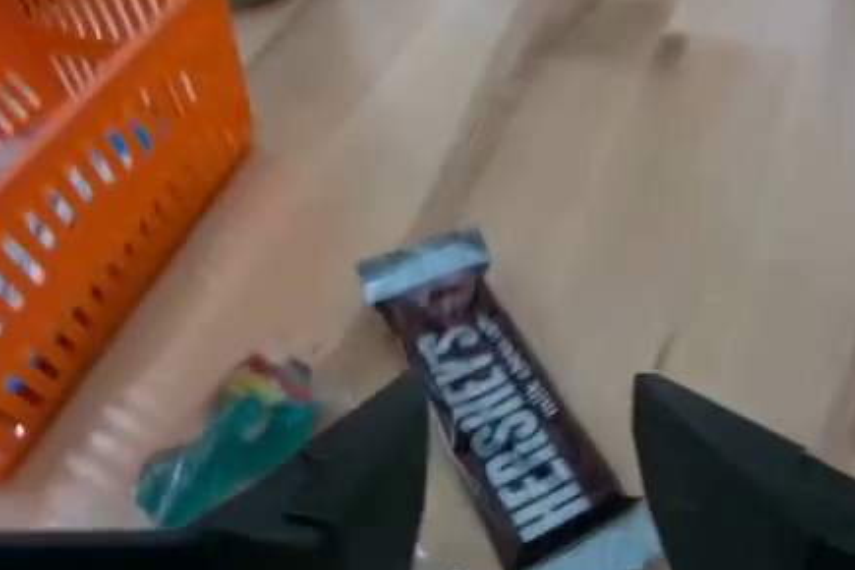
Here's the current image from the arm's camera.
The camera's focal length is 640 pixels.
What move in the gripper's own frame would carry the fingertips to the orange basket at x=18, y=185? -> 4.1 inches to the left; 1.2 inches up; 1.3 inches forward.
